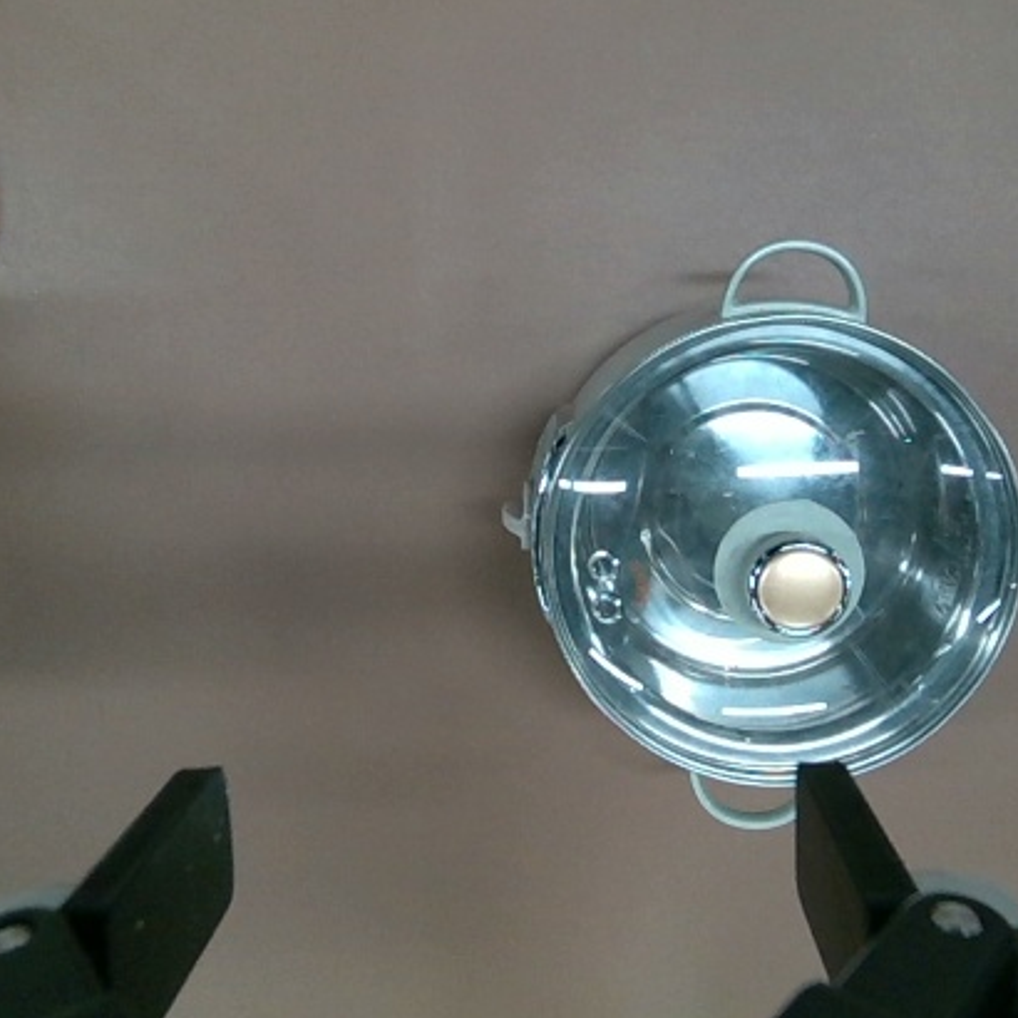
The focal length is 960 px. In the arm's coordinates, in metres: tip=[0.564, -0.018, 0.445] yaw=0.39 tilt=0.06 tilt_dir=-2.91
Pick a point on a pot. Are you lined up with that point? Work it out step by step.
Pot: pixel (783, 572)
Where the gripper would land: (586, 479)
Offset right in the image ≈ 0.091 m
Offset up in the image ≈ -0.035 m
Image right, in the arm's axes = (cos(yaw), sin(yaw)) = (cos(0.39), sin(0.39)) = (0.925, 0.380)
Image up, in the arm's axes = (-sin(yaw), cos(yaw)) = (-0.380, 0.925)
Move = offset right × image right + offset up × image up = 0.091 × (0.925, 0.380) + (-0.035) × (-0.380, 0.925) = (0.097, 0.002) m
Target = tip + move = (0.564, -0.018) + (0.097, 0.002) = (0.661, -0.016) m
Distance to move = √(0.097² + 0.002²) = 0.097 m
Lined up (within 0.02 m)? 0.097 ≥ 0.02, so no
